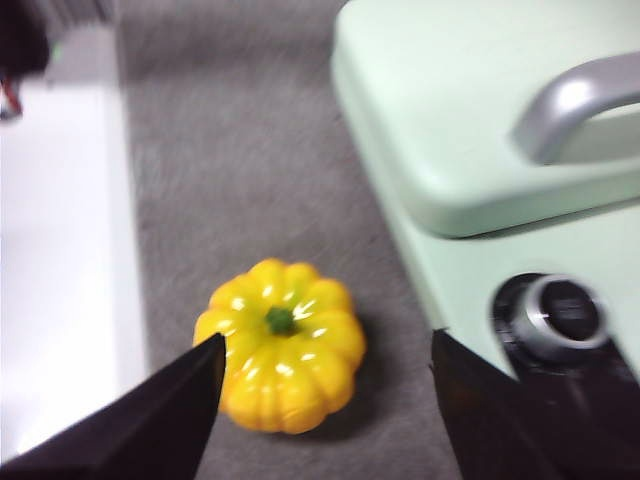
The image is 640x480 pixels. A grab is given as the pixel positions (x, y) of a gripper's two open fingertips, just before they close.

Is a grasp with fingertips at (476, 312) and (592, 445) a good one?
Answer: No

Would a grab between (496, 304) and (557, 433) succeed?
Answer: No

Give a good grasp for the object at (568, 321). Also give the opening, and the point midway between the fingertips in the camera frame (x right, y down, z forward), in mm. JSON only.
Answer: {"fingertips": [[492, 269], [613, 381]], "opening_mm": 64, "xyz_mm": [95, 36, 194]}

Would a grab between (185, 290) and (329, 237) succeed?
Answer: No

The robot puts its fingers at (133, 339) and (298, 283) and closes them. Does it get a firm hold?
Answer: No

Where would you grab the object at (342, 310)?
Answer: [[213, 382], [372, 313]]

